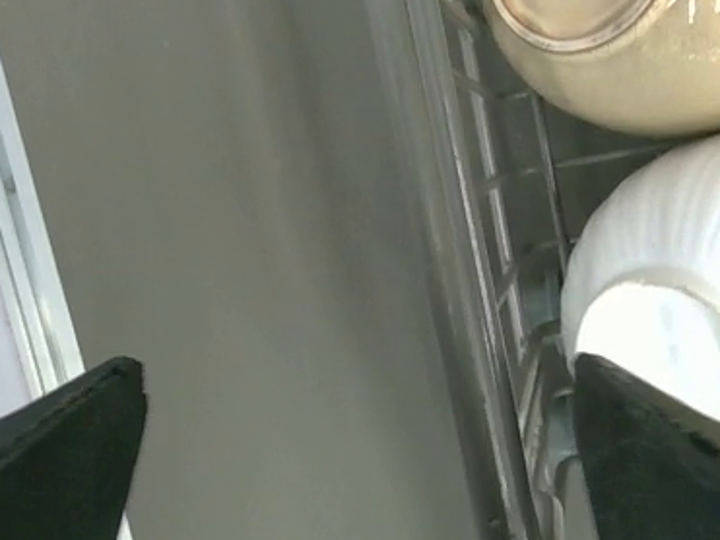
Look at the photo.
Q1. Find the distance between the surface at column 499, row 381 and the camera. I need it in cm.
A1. 33.8 cm

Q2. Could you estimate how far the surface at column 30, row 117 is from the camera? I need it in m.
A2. 0.396 m

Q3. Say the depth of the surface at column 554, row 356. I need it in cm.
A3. 33.1 cm

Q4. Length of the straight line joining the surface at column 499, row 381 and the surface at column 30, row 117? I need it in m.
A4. 0.276 m

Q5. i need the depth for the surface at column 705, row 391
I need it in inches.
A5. 7.9 in

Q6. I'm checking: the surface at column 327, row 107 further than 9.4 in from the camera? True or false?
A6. true

